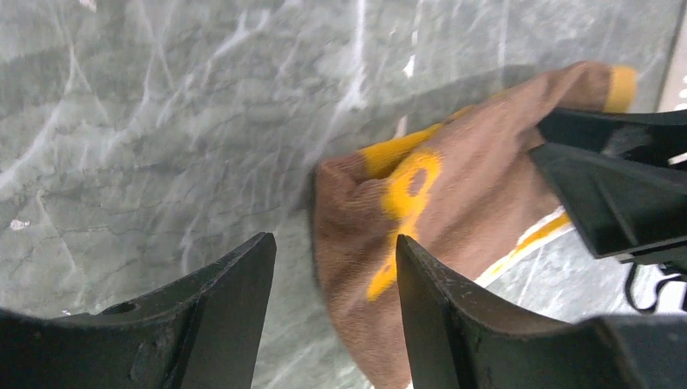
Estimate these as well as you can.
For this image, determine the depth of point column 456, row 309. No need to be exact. Roughly 3in
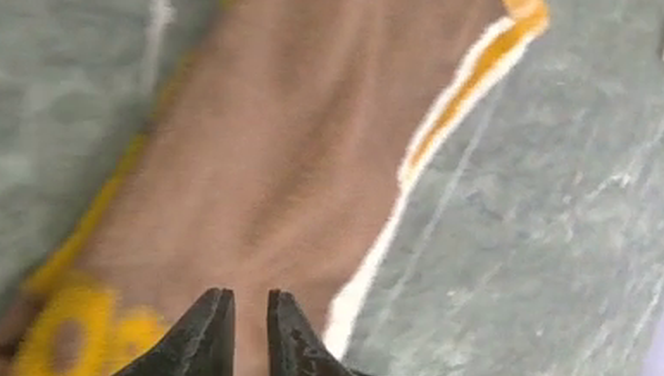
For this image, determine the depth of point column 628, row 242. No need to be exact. Roughly 22in
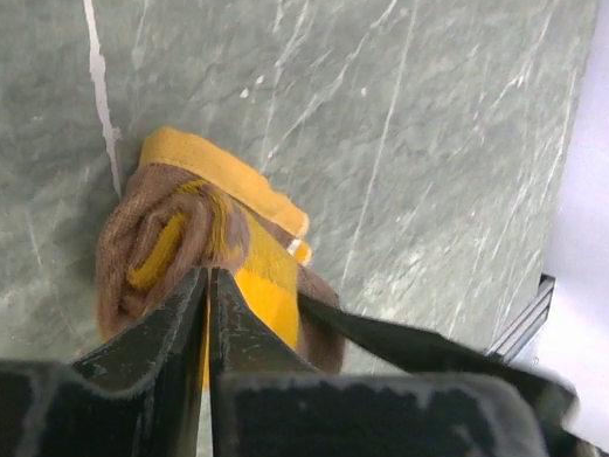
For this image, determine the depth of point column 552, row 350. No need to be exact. Roughly 32in
